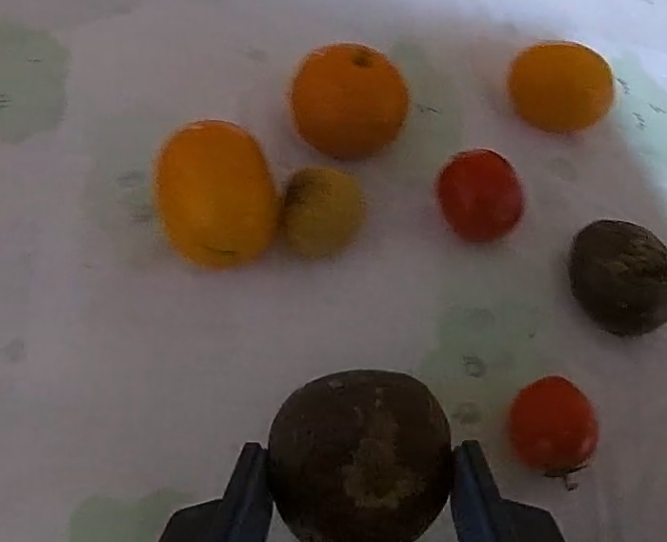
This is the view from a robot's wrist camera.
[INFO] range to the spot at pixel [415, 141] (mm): 206
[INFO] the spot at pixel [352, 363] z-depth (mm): 165
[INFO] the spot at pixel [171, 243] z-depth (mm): 161
